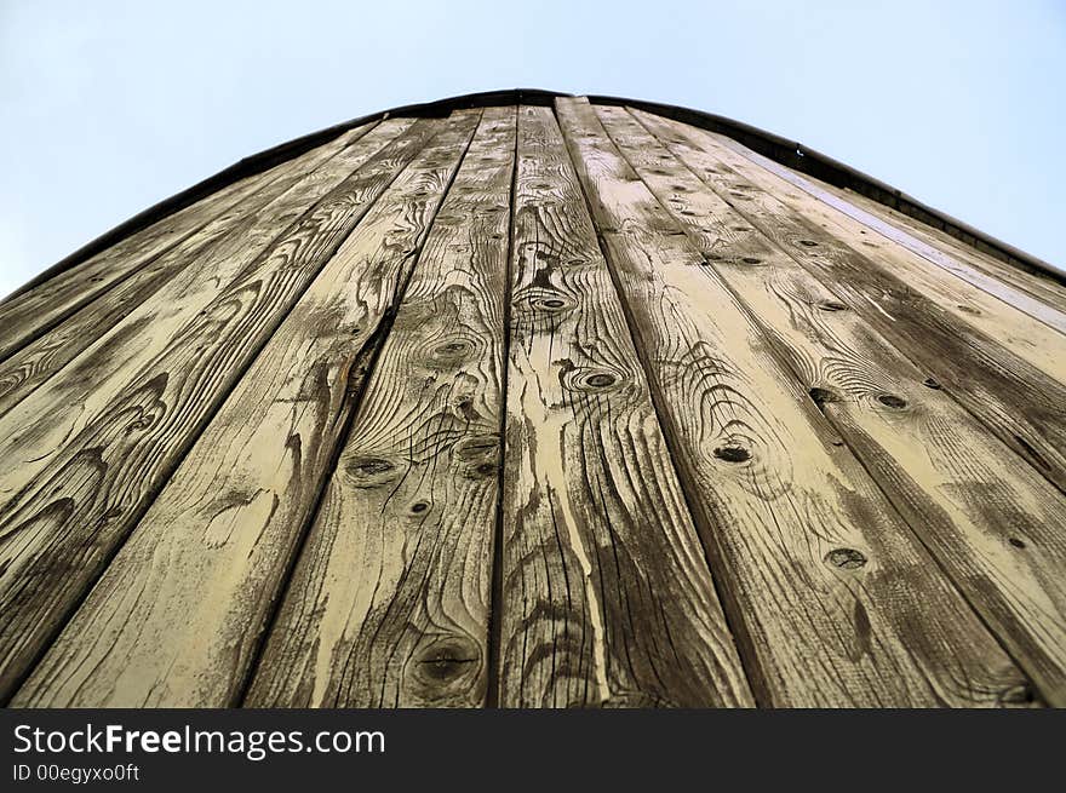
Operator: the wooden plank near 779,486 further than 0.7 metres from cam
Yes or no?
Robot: Yes.
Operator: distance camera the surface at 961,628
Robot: About 1.54 metres.
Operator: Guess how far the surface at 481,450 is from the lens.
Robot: About 1.91 metres.
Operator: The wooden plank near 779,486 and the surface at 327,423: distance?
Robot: About 0.66 metres.
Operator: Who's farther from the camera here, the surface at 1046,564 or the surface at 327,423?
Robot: The surface at 327,423.
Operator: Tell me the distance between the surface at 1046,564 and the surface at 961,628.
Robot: About 0.17 metres.
